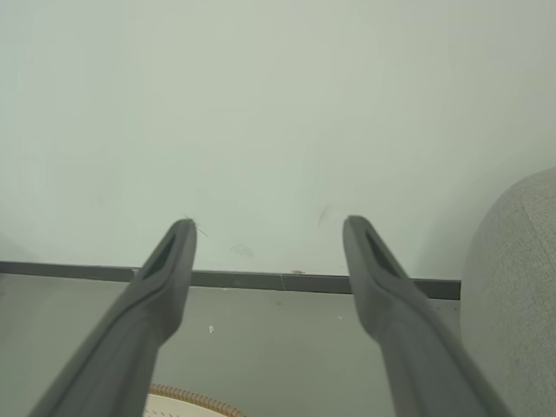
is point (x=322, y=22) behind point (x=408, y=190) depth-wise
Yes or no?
No.
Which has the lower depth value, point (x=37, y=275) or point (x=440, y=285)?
Point (x=440, y=285).
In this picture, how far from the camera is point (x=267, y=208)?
Approx. 64 cm.
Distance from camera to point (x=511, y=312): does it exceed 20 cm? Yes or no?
Yes.
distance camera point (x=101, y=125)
Approx. 61 cm.
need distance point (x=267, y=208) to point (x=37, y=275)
Approx. 72 cm.
